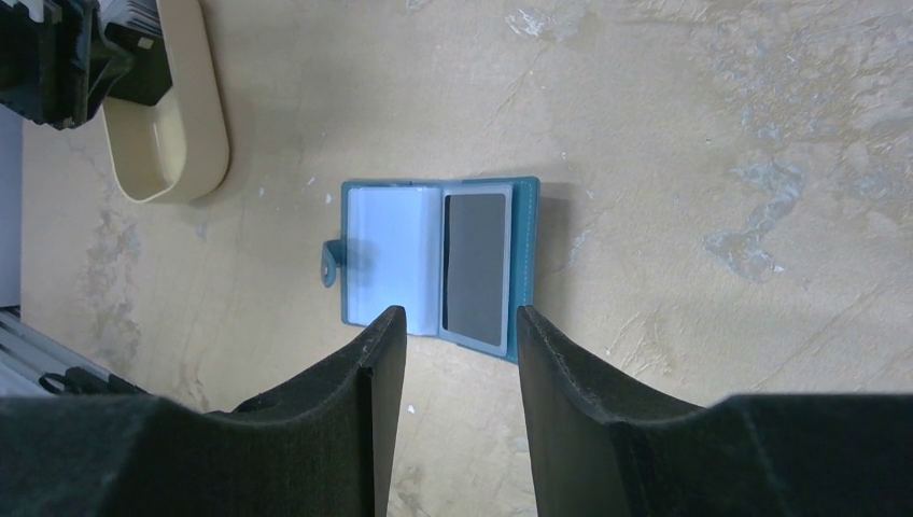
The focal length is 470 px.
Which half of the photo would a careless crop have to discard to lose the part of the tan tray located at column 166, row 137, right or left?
Left.

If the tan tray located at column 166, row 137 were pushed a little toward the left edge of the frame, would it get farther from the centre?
Yes.

